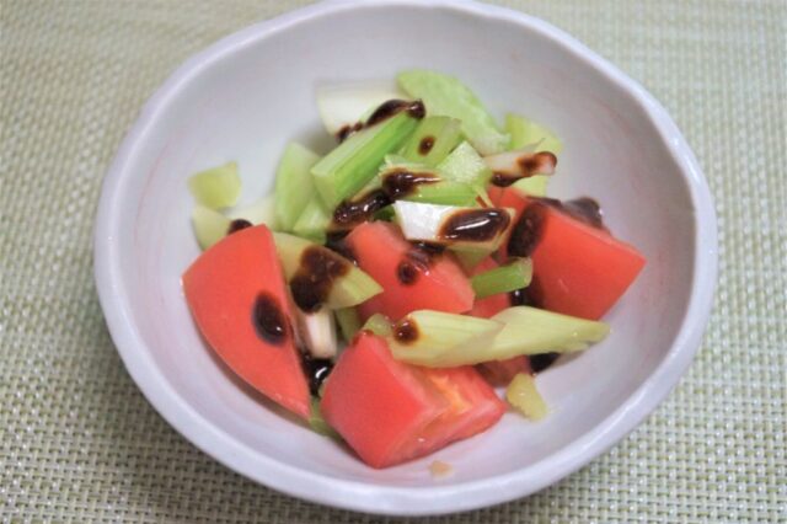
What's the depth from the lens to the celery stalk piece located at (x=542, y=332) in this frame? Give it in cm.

Somewhere near 31.2 cm.

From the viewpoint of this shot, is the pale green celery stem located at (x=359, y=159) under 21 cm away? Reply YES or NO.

NO

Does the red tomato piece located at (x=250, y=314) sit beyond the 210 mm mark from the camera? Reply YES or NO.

YES

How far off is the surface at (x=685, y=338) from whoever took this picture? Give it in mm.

Looks like 306 mm.

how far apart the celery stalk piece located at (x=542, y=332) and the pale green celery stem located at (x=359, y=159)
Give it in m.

About 0.060 m apart.

